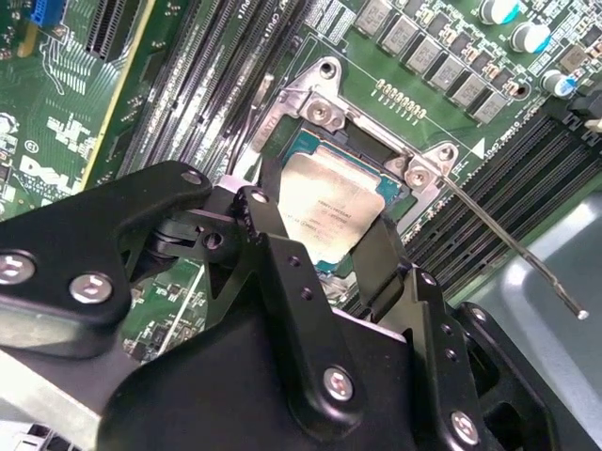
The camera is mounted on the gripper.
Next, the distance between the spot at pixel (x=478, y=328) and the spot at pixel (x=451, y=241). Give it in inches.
Approx. 2.7 in
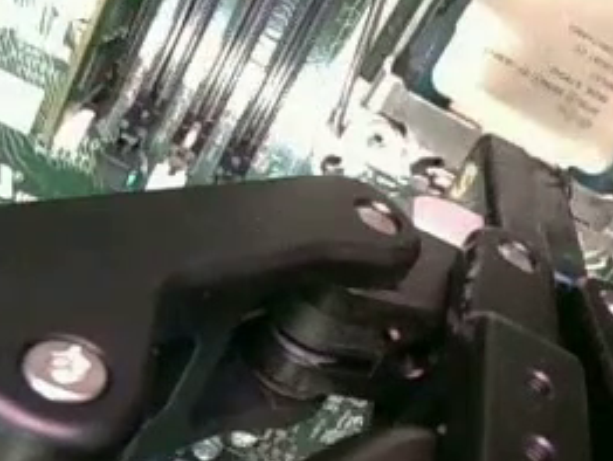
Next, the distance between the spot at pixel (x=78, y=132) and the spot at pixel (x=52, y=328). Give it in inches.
Approx. 4.6 in
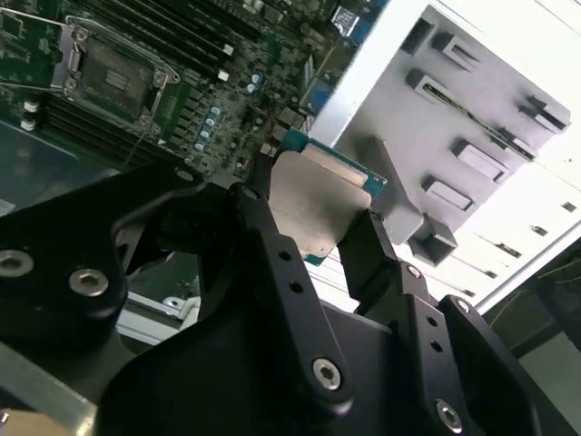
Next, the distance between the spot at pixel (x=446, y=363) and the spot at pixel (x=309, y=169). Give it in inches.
Approx. 3.2 in
